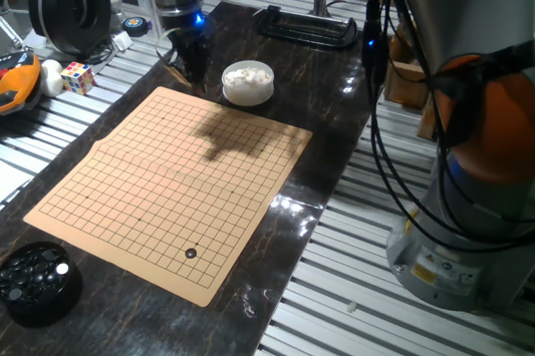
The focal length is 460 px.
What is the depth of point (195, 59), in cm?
89.3
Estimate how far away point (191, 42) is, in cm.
87.9
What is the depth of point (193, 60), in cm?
88.8
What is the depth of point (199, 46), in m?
0.888
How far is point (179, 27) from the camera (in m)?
0.831
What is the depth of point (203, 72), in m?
0.931
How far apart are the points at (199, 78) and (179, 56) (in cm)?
8.3
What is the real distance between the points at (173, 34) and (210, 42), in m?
0.102
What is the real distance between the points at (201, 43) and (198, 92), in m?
0.098
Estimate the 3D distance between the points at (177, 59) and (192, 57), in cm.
3.1
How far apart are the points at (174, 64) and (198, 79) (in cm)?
9.4
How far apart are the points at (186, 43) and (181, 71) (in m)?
0.053
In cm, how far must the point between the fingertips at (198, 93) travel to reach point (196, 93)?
1.8
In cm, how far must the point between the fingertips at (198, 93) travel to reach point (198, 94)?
1.8
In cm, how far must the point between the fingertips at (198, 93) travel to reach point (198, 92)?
2.0
